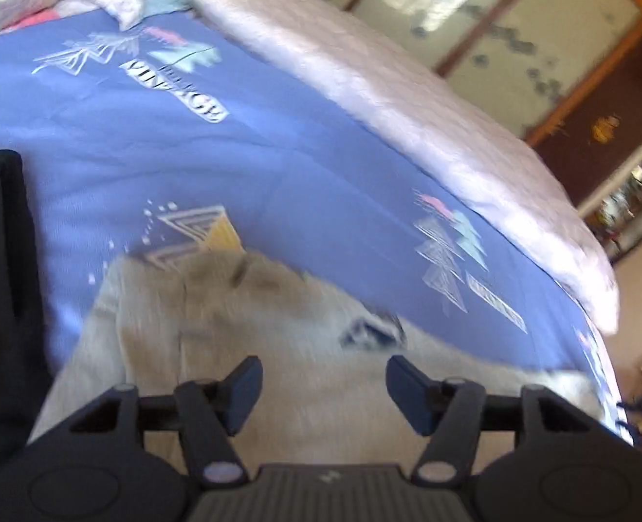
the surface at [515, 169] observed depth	0.975 metres
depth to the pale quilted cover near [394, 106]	0.681 metres
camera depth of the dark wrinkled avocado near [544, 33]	no dark wrinkled avocado in this image
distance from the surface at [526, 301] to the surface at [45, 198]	0.746 metres
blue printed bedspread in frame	true
